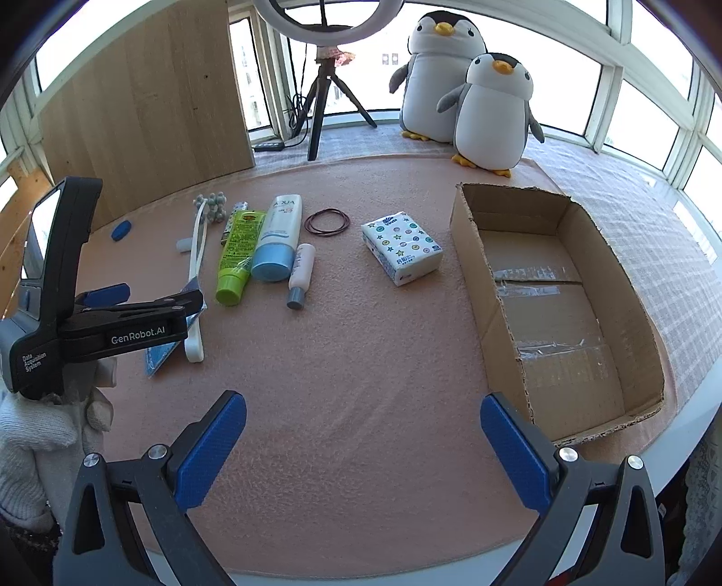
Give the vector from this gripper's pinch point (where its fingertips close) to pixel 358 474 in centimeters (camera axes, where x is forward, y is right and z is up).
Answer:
(5.3, -0.4, -8.4)

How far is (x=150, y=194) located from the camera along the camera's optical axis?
1.376ft

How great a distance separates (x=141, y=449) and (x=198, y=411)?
87 mm

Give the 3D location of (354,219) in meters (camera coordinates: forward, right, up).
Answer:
(0.330, -0.010, 0.115)

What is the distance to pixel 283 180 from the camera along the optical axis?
1.298 ft

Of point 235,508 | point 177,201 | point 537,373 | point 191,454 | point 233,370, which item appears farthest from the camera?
point 177,201

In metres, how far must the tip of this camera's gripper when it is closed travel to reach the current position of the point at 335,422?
0.093

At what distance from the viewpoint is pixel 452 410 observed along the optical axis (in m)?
0.204

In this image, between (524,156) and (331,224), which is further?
(524,156)

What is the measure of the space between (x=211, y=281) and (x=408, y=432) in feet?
0.871

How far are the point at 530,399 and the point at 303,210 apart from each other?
0.338 metres

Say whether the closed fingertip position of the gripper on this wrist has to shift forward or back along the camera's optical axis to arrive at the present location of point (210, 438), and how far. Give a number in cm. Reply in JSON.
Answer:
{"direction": "back", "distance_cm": 5.4}

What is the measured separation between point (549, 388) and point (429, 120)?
47.7 centimetres

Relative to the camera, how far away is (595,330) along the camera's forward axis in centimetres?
22.4

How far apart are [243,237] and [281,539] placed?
1.043 feet

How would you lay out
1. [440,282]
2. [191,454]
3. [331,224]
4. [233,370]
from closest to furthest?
[191,454]
[233,370]
[440,282]
[331,224]

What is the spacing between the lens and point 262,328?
0.254 m

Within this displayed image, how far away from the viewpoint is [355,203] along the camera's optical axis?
1.139 feet

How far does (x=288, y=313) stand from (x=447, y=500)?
215 millimetres

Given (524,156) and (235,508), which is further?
(524,156)

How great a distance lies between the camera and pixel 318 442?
19.6 centimetres

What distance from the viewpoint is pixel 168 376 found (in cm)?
22.9

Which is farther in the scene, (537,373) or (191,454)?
(537,373)

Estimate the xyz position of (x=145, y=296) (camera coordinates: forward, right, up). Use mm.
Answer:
(290, -289, 22)

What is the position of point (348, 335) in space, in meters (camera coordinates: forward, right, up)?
(0.245, -0.012, -0.020)

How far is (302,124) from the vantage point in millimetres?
459

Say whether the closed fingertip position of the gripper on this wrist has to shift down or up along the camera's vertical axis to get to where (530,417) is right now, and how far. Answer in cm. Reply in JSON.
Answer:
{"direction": "down", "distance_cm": 2.6}
